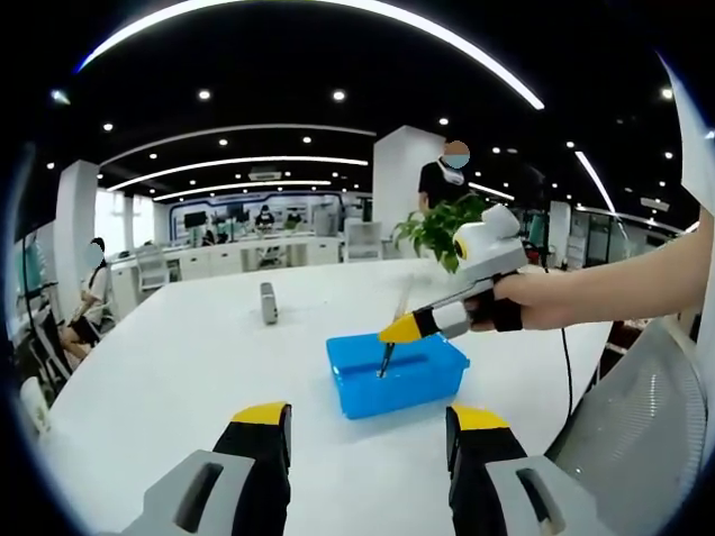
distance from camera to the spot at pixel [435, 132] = 338.8 cm
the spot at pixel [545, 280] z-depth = 17.6 cm
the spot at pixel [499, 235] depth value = 21.0 cm
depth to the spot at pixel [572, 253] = 368.1 cm
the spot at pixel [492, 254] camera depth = 20.7 cm
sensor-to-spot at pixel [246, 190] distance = 488.4 cm
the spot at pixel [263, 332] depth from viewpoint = 45.6 cm
